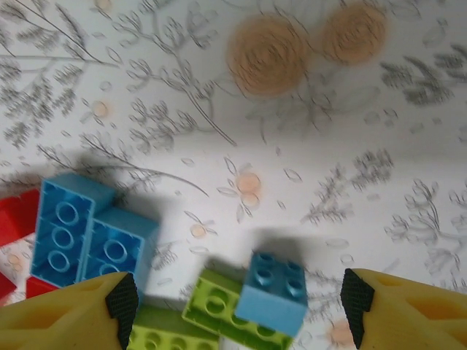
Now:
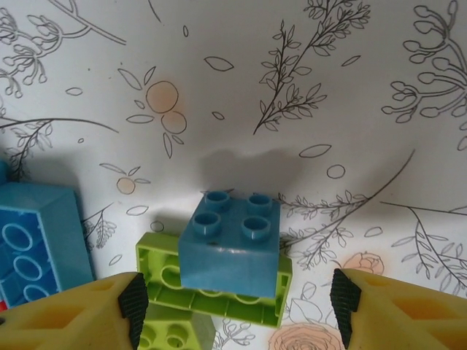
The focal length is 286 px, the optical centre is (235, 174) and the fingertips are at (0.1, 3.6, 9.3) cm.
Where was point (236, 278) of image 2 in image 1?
[275, 319]
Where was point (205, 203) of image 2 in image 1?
[259, 260]
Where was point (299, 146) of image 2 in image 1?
[328, 237]
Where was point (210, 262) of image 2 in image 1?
[261, 304]
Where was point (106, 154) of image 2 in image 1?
[192, 206]
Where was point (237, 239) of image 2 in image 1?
[280, 291]
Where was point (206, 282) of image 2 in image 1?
[255, 317]
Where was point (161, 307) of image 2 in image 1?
[197, 327]
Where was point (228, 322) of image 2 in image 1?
out of view
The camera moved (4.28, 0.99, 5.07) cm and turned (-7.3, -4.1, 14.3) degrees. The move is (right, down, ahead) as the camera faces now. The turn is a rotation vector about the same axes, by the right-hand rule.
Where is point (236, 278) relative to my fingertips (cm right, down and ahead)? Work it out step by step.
Match in image 1: (275, 319)
Lens distortion: small
With the camera's turn undone = (275, 319) rotated by (7.3, 4.1, -14.3) degrees = (322, 262)
Parallax in x = 322 - 236 = 86 px
Pixels from centre = 322 - 235 = 87 px
Depth = (focal length * move right - pixels from centre * move ahead) / parallax = (286 * 4.28 - 87 * 5.07) / 86 = (1224.08 - 441.09) / 86 = 782.99 / 86 = 9.1 cm
Right of the camera = (x - centre x) * depth / focal length = (236 - 235) * 9.1 / 286 = 0.0 cm
Down from the camera = (y - centre y) * depth / focal length = (278 - 174) * 9.1 / 286 = 3.3 cm
Offset = (right, down, depth) - fingertips = (0.0, 3.3, 9.1) - (0.1, 3.6, 9.3) = (-0.1, -0.3, -0.2) cm
Between the fingers? yes
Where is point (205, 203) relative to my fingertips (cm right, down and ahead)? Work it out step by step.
Match in image 1: (259, 260)
Lens distortion: small
With the camera's turn undone = (259, 260) rotated by (7.3, 4.1, -14.3) degrees = (294, 212)
Parallax in x = 294 - 205 = 89 px
Pixels from centre = 294 - 235 = 59 px
Depth = (focal length * move right - pixels from centre * move ahead) / parallax = (286 * 4.28 - 59 * 5.07) / 89 = (1224.08 - 299.13) / 89 = 924.95 / 89 = 10.4 cm
Right of the camera = (x - centre x) * depth / focal length = (205 - 235) * 10.4 / 286 = -1.1 cm
Down from the camera = (y - centre y) * depth / focal length = (203 - 174) * 10.4 / 286 = 1.1 cm
Offset = (right, down, depth) - fingertips = (-1.1, 1.1, 10.4) - (0.1, 3.6, 9.3) = (-1.2, -2.5, 1.1) cm
Between the fingers? no
